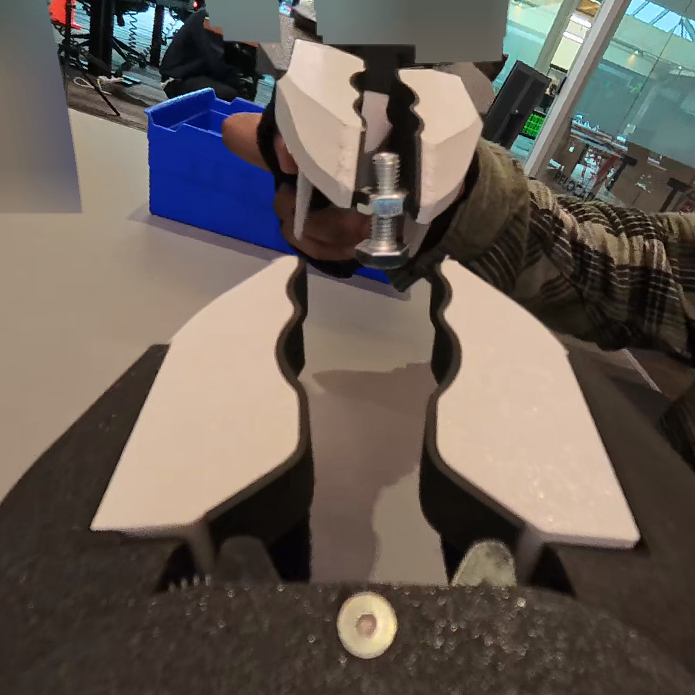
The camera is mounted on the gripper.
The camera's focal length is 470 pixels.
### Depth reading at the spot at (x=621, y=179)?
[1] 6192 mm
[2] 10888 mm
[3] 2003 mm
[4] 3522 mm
[4]

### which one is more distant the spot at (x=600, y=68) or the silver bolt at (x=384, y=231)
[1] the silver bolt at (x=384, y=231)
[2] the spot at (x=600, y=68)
[2]

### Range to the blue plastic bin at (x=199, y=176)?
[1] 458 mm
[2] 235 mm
[1]

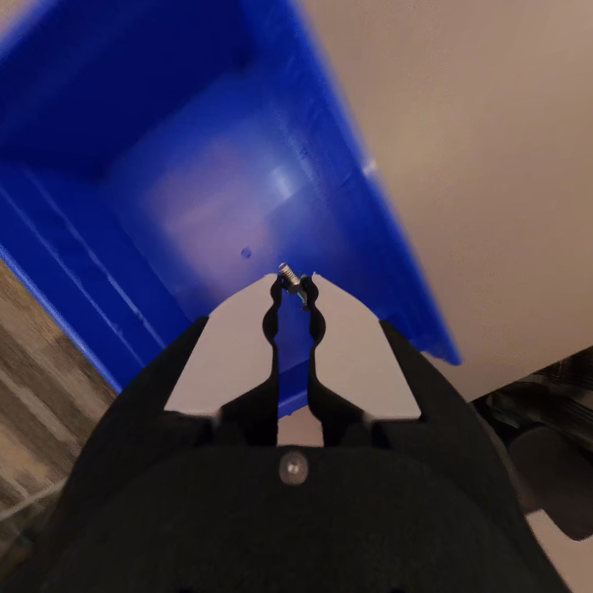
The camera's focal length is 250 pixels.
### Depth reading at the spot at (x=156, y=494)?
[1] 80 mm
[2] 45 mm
[2]

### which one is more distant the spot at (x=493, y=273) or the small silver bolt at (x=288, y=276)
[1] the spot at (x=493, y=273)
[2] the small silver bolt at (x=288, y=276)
[1]

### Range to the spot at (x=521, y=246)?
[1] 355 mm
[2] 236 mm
[2]

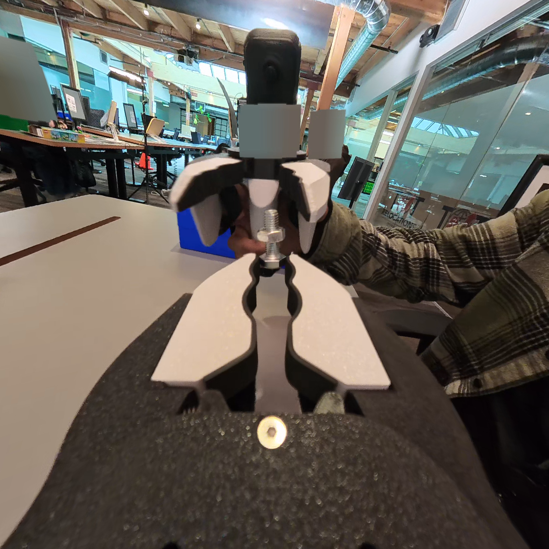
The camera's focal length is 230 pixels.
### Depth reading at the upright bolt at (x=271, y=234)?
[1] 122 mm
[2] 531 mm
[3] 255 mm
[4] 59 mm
[1]

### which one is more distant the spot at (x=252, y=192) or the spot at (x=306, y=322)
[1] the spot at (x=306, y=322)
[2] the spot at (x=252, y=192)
[2]

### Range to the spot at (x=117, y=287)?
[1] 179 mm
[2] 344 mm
[2]

